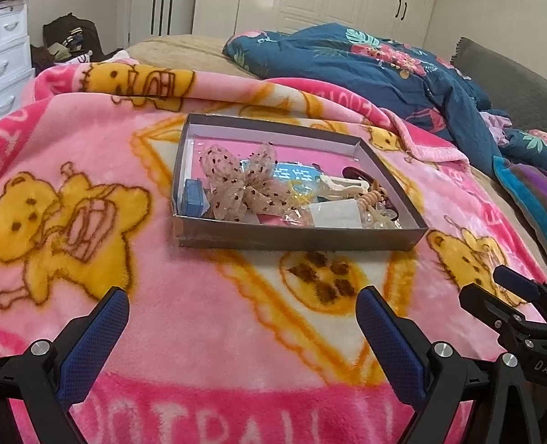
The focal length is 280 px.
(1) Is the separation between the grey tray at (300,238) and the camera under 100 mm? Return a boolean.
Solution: false
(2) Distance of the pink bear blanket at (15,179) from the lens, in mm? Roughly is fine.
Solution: 235 mm
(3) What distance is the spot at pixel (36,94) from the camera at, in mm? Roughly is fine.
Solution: 311 mm
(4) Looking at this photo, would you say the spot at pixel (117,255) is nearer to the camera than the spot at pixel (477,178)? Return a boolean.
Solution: true
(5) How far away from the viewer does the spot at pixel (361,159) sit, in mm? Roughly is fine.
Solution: 468 mm
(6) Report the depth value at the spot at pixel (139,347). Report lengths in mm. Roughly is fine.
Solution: 169 mm
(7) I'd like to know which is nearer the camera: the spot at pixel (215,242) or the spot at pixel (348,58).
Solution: the spot at pixel (215,242)
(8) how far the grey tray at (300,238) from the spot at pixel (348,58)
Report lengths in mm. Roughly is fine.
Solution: 599 mm
